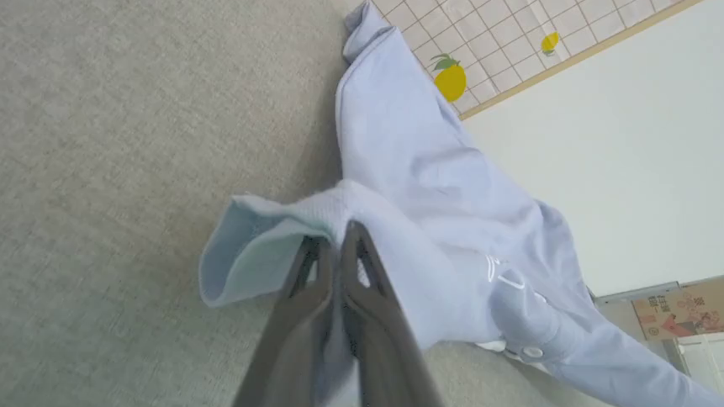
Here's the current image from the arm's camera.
Q: Depth comparison between the surface at (76,200) and the surface at (695,64): which is farther? Tell me briefly.
A: The surface at (695,64) is deeper.
Q: Tell me if the surface at (686,206) is nearer to the camera than 50 centimeters. Return a boolean.
A: false
Q: does the surface at (382,113) sit closer to the lens than the surface at (642,325) does
Return a boolean.
A: true
Q: The surface at (700,218) is how far from the camera, in centimetres? Tell me briefly.
A: Its depth is about 126.2 centimeters.
Q: Can you tell how far the surface at (134,157) is from the camera, in centimetres? Tell me briefly.
A: 15.8 centimeters, roughly.
